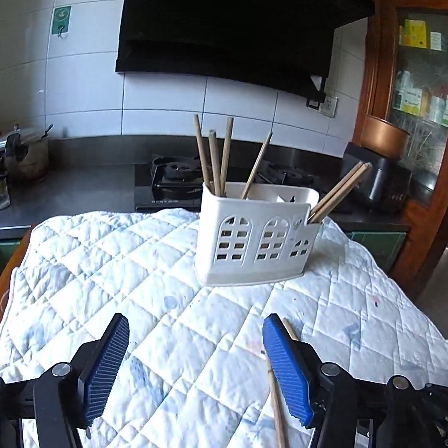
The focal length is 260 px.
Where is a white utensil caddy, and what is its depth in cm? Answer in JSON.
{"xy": [254, 240], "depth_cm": 35.5}
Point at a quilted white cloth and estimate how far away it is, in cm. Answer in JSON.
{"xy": [182, 446], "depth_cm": 19.1}
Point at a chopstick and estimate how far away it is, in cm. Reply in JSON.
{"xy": [254, 170], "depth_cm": 35.9}
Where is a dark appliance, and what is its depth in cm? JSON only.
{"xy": [382, 189], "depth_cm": 79.4}
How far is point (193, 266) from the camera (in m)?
0.425
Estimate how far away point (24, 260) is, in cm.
38.9
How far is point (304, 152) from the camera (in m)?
1.116
